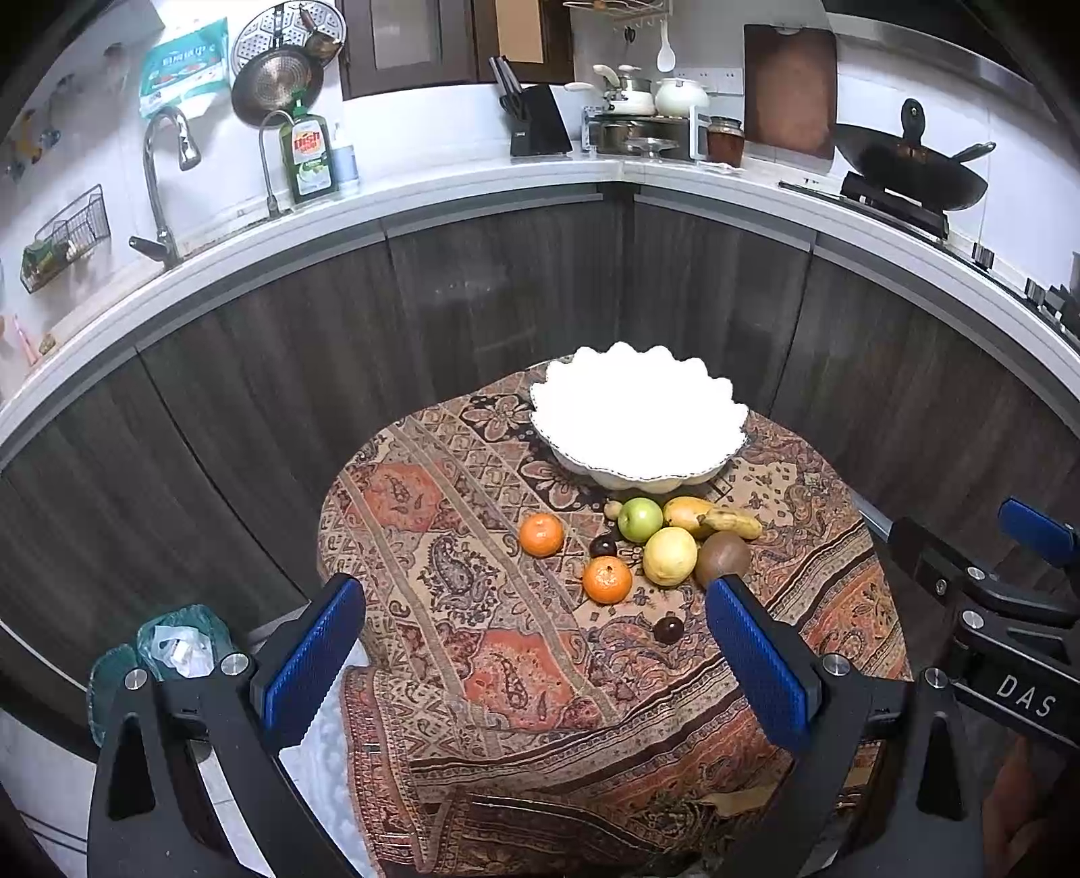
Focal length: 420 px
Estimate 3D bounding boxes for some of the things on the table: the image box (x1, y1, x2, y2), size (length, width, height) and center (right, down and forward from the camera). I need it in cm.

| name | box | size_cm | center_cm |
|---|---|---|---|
| orange tangerine | [583, 556, 632, 604] | [4.5, 3.5, 3.3] | [6.5, 13.8, 37.8] |
| orange tangerine | [518, 513, 564, 558] | [4.3, 3.3, 3.1] | [0.3, 10.4, 42.3] |

